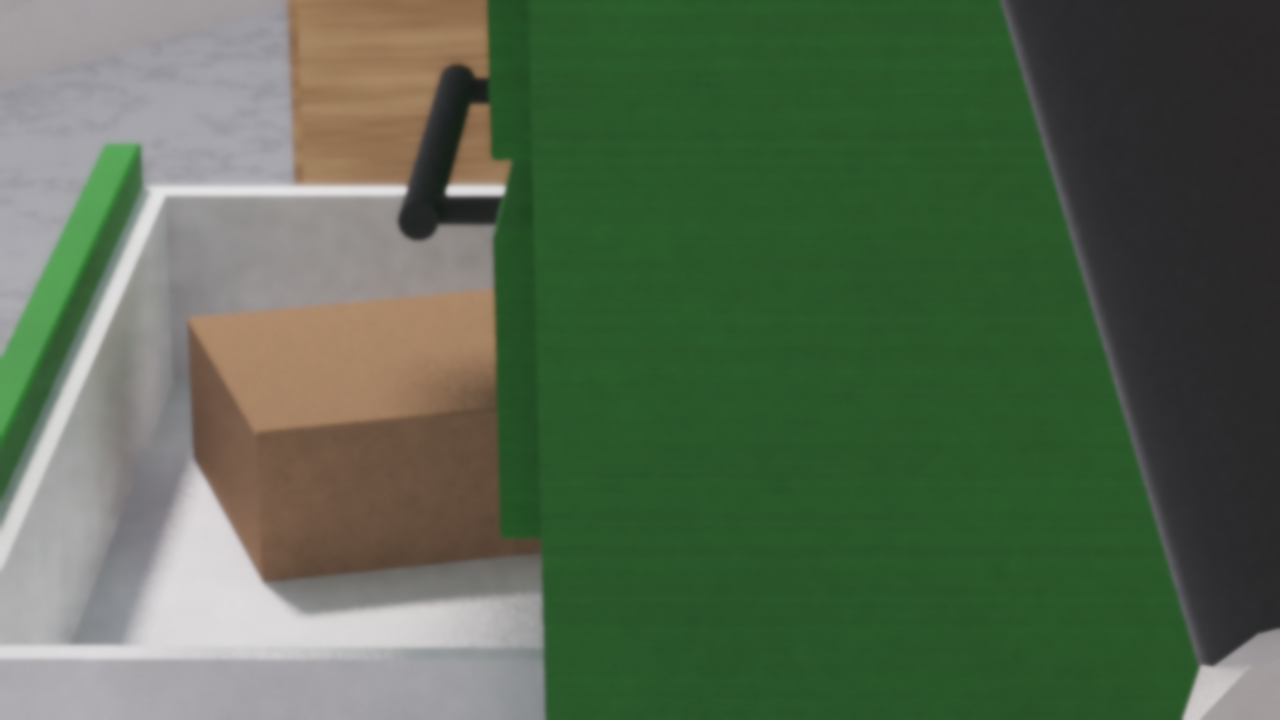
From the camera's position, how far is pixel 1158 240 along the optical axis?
980 millimetres

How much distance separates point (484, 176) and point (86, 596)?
6.637 ft

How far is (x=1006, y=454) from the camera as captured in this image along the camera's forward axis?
1.30m

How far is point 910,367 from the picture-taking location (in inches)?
50.81

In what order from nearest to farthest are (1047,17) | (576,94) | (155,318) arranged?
(1047,17) < (576,94) < (155,318)

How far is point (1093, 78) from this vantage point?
0.97 metres

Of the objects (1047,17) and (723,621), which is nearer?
(1047,17)

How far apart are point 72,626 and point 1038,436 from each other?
1.142ft

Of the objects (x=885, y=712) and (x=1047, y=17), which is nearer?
(x=1047, y=17)

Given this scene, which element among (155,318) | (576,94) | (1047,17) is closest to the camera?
(1047,17)

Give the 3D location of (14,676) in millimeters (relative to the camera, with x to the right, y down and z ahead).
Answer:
(-153, 78, 1352)

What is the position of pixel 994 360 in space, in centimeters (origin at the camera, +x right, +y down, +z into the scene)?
(8.3, 0.0, 128.9)

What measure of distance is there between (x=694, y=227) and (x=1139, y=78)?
0.32 m

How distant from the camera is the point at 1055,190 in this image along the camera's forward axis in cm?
127.5

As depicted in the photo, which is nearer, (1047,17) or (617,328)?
(1047,17)

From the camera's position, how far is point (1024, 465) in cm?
129.7

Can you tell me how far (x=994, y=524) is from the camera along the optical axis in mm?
1302

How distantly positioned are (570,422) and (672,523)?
1.37 inches

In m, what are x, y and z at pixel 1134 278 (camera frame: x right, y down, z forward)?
(0.089, -0.015, 0.987)

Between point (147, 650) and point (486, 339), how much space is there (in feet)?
0.97

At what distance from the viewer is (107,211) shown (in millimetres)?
1656

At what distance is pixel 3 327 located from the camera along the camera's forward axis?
4.59 m

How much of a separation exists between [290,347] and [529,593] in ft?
0.39
